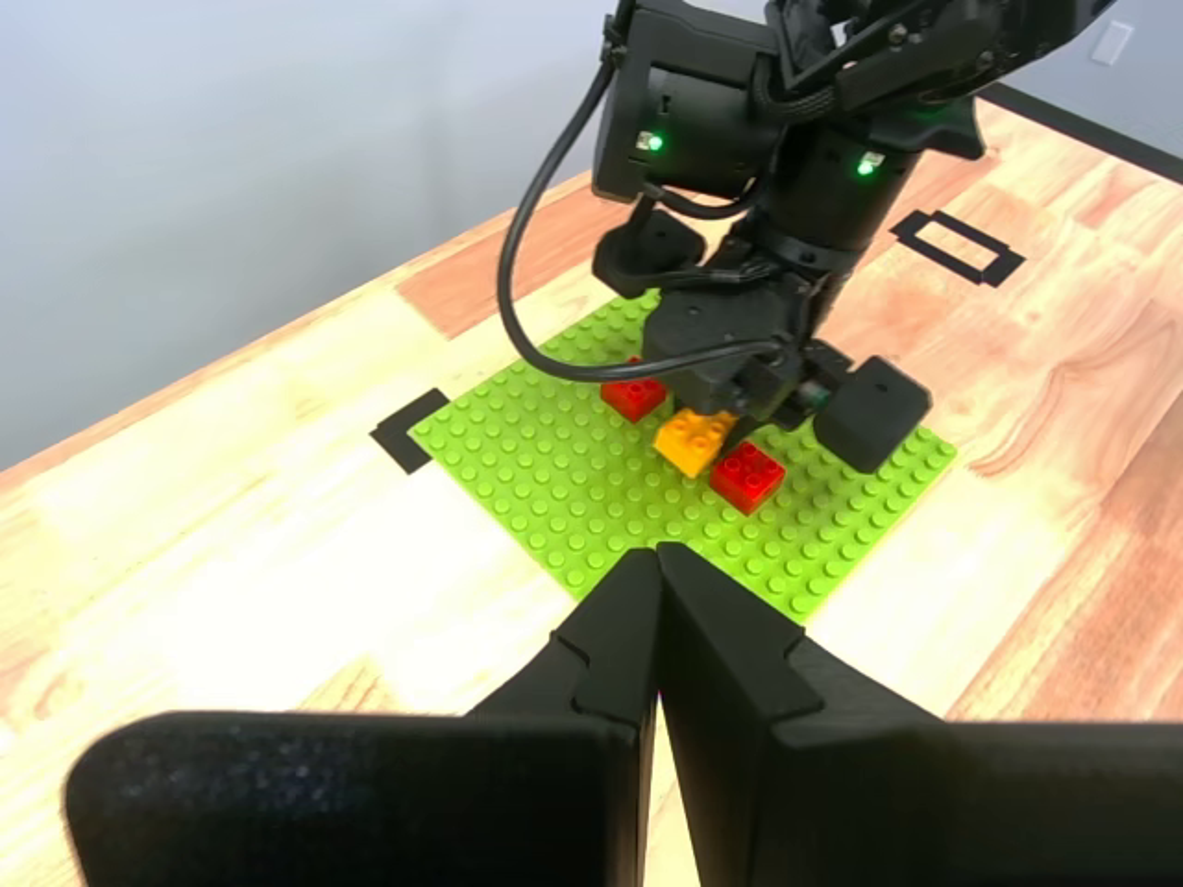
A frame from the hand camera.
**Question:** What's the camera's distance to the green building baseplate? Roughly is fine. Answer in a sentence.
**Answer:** Its depth is about 44 cm.

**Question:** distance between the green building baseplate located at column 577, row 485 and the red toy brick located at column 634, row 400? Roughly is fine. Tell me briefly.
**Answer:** ~7 cm

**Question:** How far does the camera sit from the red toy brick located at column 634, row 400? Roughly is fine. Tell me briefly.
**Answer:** Maybe 46 cm.

